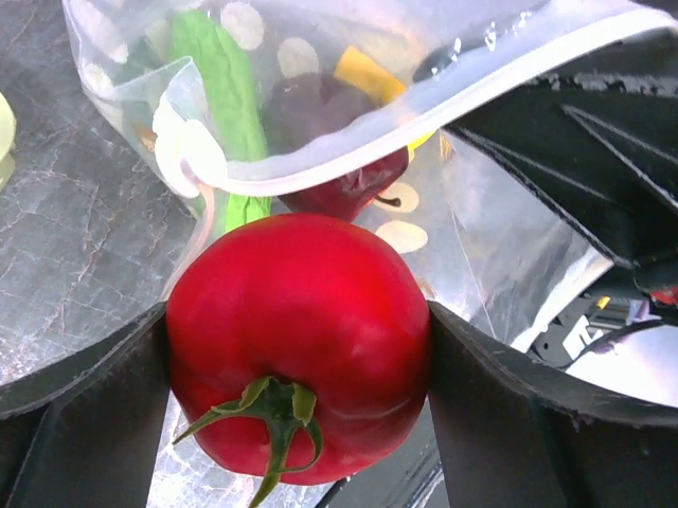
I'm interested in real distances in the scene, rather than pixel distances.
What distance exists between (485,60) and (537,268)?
0.34 m

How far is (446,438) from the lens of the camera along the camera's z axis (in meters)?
0.12

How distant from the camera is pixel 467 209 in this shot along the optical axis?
14.66 inches

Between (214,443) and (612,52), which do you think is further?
(214,443)

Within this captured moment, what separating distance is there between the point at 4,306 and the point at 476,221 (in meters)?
0.33

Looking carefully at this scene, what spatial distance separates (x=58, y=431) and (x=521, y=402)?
0.257 feet

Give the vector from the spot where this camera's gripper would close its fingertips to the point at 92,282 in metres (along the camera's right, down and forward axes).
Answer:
(-0.124, -0.003, 0.095)

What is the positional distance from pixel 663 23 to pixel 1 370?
0.29 meters

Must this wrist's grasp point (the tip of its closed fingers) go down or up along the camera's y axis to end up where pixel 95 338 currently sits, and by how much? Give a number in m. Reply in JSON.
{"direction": "down", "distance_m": 0.028}

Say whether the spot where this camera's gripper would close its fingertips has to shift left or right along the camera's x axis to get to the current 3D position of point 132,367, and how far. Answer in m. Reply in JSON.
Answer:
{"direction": "left", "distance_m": 0.035}

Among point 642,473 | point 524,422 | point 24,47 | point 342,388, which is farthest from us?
point 24,47

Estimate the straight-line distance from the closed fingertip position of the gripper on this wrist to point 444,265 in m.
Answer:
0.23

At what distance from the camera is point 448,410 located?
0.12m

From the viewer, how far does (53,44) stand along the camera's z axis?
0.759 feet

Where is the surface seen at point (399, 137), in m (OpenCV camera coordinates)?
(0.015, -0.030, 0.117)

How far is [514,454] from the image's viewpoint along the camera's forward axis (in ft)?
0.28

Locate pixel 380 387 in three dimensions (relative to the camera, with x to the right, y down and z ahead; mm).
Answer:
(10, 32, 110)

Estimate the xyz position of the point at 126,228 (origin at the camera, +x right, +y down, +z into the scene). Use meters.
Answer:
(-0.121, -0.015, 0.252)

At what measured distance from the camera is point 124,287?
0.25m

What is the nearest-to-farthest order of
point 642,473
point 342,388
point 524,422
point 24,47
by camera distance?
point 642,473
point 524,422
point 342,388
point 24,47

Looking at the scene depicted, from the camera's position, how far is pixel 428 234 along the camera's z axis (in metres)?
0.35

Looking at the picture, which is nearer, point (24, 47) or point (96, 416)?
point (96, 416)

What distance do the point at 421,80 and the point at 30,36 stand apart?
223 mm

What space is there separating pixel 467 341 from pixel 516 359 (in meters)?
0.01

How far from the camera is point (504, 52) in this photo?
0.10 meters

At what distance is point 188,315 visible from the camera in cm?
11.2

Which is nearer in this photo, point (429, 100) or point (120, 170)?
point (429, 100)
